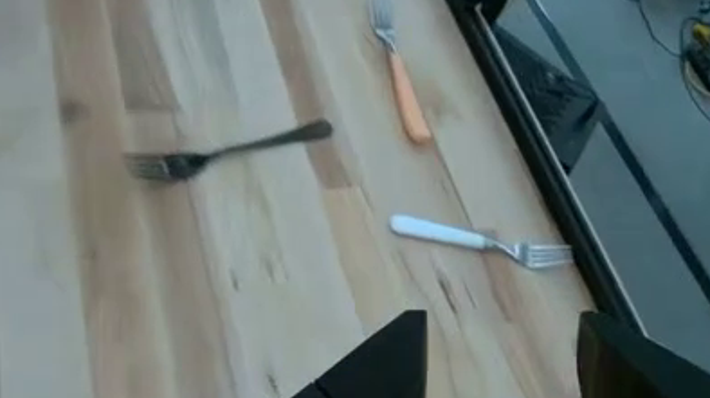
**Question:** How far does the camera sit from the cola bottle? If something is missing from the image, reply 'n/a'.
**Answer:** n/a

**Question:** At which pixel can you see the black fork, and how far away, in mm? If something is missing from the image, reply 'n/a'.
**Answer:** (x=227, y=148), 490 millimetres

